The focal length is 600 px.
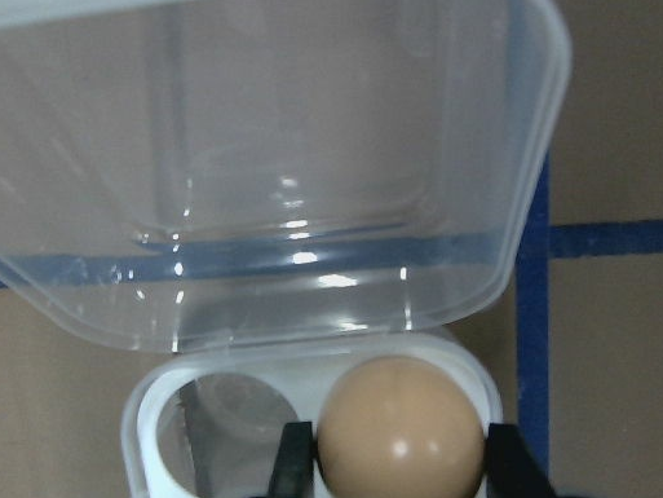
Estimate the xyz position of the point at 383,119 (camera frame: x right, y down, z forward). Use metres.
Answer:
(0.015, -0.038, 0.175)

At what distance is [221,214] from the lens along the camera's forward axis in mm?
181

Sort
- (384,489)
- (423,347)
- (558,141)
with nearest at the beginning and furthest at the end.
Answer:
(384,489)
(423,347)
(558,141)

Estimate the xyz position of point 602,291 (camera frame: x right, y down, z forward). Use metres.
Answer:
(0.082, 0.013, 0.179)

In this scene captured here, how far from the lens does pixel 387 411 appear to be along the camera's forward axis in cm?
13.5

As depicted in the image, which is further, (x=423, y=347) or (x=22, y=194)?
(x=22, y=194)

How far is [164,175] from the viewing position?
7.08 inches

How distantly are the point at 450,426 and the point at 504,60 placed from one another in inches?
4.05

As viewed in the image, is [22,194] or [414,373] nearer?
[414,373]

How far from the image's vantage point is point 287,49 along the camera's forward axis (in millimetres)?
171

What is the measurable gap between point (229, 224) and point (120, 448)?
0.084 meters

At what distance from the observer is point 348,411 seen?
140mm

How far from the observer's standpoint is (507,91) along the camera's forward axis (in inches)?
6.74

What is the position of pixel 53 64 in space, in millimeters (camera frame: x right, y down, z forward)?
(-81, -54, 177)

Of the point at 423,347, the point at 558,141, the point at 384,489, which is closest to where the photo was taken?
the point at 384,489

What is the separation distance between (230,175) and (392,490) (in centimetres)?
9.9

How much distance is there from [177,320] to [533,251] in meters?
0.110

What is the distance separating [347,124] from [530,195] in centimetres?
5.8

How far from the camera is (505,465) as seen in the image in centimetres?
12.7

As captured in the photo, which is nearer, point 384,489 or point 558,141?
point 384,489

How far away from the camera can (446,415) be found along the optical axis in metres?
0.133

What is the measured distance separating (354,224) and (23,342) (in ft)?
0.373

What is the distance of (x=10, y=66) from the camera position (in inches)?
6.98
